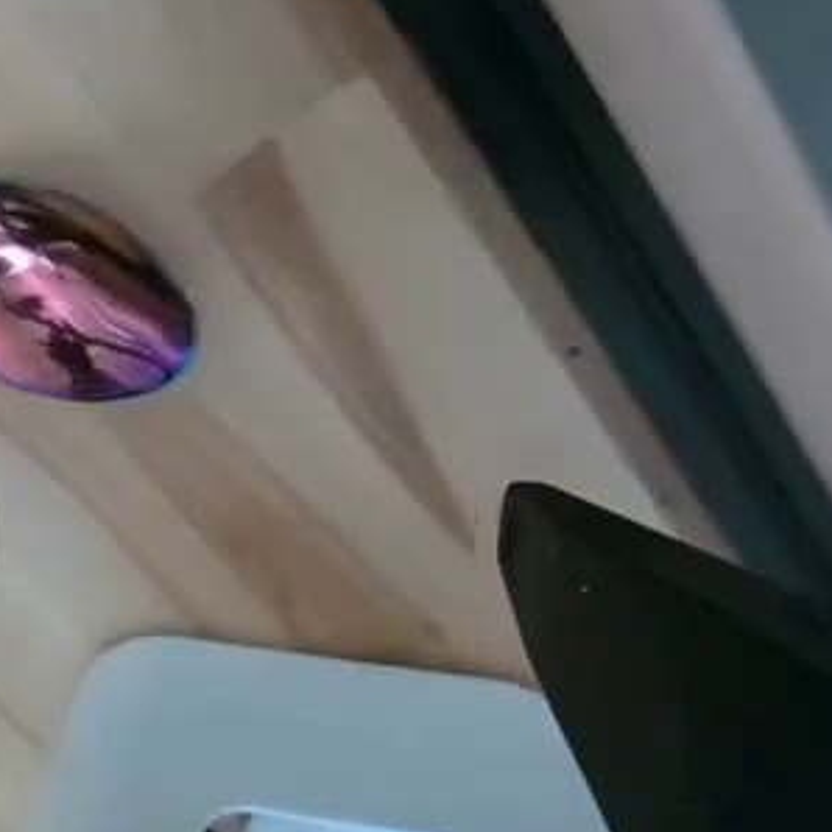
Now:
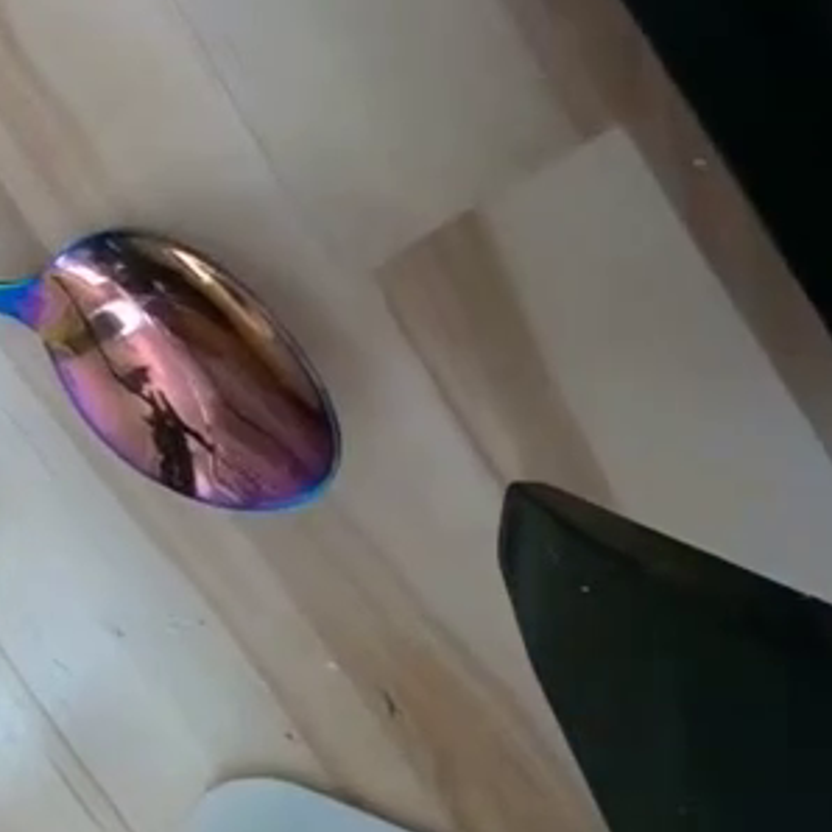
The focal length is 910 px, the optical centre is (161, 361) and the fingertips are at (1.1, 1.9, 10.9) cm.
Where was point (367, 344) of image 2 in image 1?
[195, 256]
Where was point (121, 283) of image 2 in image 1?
[10, 229]
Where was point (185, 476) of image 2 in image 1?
[83, 381]
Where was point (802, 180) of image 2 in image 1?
[485, 102]
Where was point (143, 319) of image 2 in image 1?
[32, 258]
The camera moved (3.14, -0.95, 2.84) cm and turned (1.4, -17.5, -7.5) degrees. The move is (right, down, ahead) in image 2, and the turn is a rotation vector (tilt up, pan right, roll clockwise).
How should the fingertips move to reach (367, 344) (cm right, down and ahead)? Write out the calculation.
In image 1: (195, 256)
Lens distortion: small
With the camera's turn undone = (195, 256) rotated by (-1.4, 17.5, 7.5) degrees = (498, 297)
Parallax in x = 498 − 367 = 131 px
Pixels from centre = 498 − 161 = 337 px
Depth = (focal length × move right − pixels from centre × move ahead) ÷ parallax = (910 × 3.14 − 337 × 2.84) ÷ 131 = (2857.4 − 957.08) ÷ 131 = 1900.32 ÷ 131 = 14.5 cm
Right of the camera = (x − centre x) × depth ÷ focal length = (367 − 161) × 14.5 ÷ 910 = 3.3 cm
Down from the camera = (y − centre y) × depth ÷ focal length = (344 − 361) × 14.5 ÷ 910 = -0.3 cm
Offset = (right, down, depth) − fingertips = (3.3, -0.3, 14.5) − (1.1, 1.9, 10.9) = (2.2, -2.2, 3.6) cm
If I closed now, would that point be between the fingertips? no
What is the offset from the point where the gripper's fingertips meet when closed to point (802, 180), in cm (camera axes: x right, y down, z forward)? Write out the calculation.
In image 1: (485, 102)
Lens distortion: small
With the camera's turn undone = (485, 102) rotated by (-1.4, 17.5, 7.5) degrees = (883, 153)
Parallax in x = 883 − 802 = 81 px
Pixels from centre = 883 − 161 = 722 px
Depth = (focal length × move right − pixels from centre × move ahead) ÷ parallax = (910 × 3.14 − 722 × 2.84) ÷ 81 = (2857.4 − 2050.48) ÷ 81 = 806.92 ÷ 81 = 10.0 cm
Right of the camera = (x − centre x) × depth ÷ focal length = (802 − 161) × 10.0 ÷ 910 = 7.0 cm
Down from the camera = (y − centre y) × depth ÷ focal length = (180 − 361) × 10.0 ÷ 910 = -2.0 cm
Offset = (right, down, depth) − fingertips = (7.0, -2.0, 10.0) − (1.1, 1.9, 10.9) = (5.9, -3.9, -0.9) cm
If I closed now, would that point be between the fingertips? no
